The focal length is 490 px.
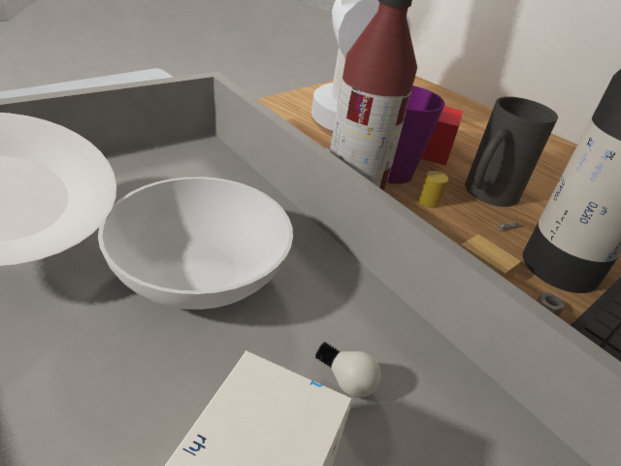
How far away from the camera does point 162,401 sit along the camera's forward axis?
0.32 meters

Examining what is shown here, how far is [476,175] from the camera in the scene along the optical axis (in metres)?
0.53

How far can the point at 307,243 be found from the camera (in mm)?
464

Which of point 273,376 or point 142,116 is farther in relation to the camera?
point 142,116

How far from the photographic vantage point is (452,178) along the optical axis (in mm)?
613

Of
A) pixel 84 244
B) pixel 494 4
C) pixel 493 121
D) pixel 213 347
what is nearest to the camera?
pixel 213 347

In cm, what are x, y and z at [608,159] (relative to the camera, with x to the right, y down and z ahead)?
(24.1, -5.9, 39.4)

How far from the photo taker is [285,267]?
17.04 inches

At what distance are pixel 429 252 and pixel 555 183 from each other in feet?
1.16

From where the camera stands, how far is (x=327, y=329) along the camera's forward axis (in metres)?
0.38

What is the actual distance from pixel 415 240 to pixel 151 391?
221mm

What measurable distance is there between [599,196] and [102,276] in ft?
1.36

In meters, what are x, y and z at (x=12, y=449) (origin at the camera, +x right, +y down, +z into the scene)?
(-0.171, 0.124, 0.280)

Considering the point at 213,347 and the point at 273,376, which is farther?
the point at 213,347

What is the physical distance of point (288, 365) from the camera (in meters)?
0.35

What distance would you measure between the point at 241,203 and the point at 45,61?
2379mm

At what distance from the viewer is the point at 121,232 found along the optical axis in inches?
15.65

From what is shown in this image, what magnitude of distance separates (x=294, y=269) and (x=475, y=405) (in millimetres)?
181

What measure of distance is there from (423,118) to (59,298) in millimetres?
387

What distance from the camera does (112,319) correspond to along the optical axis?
36.3 centimetres

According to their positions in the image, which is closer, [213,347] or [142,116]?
[213,347]

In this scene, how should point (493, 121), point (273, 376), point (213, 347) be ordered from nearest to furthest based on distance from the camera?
point (273, 376)
point (213, 347)
point (493, 121)

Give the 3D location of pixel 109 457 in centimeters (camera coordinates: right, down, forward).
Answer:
(-11.7, 13.0, 28.4)
